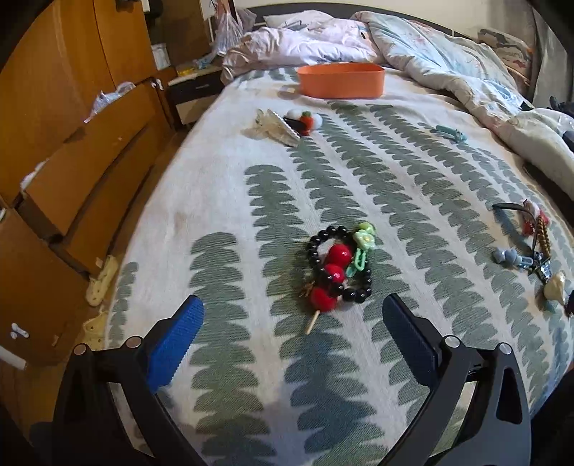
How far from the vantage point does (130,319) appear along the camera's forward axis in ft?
0.505

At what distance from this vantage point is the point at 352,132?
0.314 meters

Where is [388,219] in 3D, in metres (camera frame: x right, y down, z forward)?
(0.096, -0.014, 0.197)

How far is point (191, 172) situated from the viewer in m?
0.279

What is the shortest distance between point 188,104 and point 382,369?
1703 mm

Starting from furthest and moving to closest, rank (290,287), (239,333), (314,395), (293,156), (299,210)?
1. (293,156)
2. (299,210)
3. (290,287)
4. (239,333)
5. (314,395)

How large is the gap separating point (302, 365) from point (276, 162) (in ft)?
0.741

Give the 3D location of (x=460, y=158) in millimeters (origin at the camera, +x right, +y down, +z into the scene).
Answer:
(239, -104, 224)

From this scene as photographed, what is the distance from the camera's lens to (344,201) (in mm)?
217

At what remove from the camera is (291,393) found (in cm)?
10.8

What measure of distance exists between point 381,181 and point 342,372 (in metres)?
0.201

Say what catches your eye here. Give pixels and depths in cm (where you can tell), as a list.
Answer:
- black bead bracelet (314,259)
- strawberry clip (306,123): 29.7 cm
- teal clip (448,133): 26.1 cm
- leaf-patterned cover (222,169): 26.3 cm
- rumpled duvet (431,54)
- orange bin (341,81): 37.5 cm

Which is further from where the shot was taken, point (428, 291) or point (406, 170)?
point (406, 170)

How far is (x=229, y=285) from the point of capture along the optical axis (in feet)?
0.537

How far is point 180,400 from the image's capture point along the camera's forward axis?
0.336ft

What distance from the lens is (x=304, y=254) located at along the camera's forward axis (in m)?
0.179

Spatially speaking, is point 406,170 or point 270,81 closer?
point 406,170

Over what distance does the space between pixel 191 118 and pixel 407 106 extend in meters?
1.502
